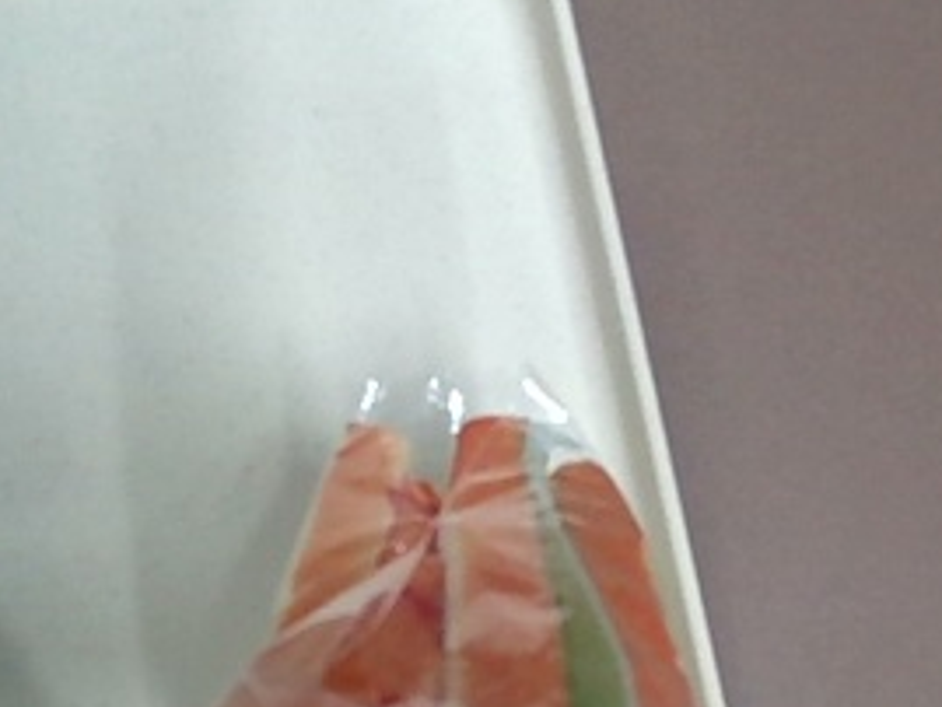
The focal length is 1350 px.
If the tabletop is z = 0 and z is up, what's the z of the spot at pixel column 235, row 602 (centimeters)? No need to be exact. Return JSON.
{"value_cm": 0}
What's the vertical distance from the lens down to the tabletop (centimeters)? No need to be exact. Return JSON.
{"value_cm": 25}
